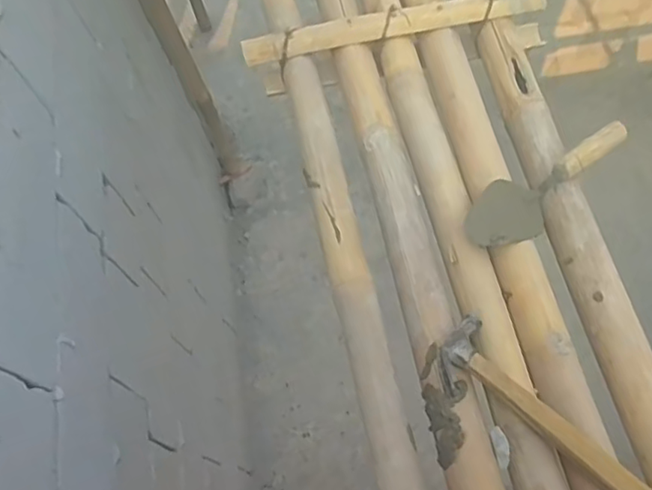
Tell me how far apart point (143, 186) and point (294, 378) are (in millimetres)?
1071

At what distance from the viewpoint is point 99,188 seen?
1496 mm

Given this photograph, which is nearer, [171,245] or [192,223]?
[171,245]

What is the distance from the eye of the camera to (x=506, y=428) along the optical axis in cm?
63.8

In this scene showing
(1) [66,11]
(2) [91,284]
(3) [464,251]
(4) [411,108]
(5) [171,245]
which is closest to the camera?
(3) [464,251]

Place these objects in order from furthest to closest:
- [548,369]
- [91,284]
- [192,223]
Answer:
[192,223]
[91,284]
[548,369]

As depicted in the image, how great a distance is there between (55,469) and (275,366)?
1.532 meters

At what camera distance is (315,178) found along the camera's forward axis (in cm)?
82.4

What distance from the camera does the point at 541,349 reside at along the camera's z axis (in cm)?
67.6

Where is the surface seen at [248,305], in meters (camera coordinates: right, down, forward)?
(-0.343, 0.293, 2.740)

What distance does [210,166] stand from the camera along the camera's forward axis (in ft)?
9.499

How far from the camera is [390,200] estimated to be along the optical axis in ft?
2.590

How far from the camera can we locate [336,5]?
3.214 feet

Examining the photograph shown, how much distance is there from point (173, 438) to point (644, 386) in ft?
4.185

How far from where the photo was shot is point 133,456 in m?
1.290

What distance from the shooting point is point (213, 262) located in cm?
250.2

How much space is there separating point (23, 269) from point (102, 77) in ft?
2.762

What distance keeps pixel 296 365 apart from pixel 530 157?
73.83 inches

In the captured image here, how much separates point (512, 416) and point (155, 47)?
7.011 ft

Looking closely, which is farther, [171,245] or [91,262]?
[171,245]

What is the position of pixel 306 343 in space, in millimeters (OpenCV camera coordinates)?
(-78, 443, 2574)

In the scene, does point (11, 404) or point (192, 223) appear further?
point (192, 223)

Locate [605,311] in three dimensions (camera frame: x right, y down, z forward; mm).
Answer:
(349, 82, 682)
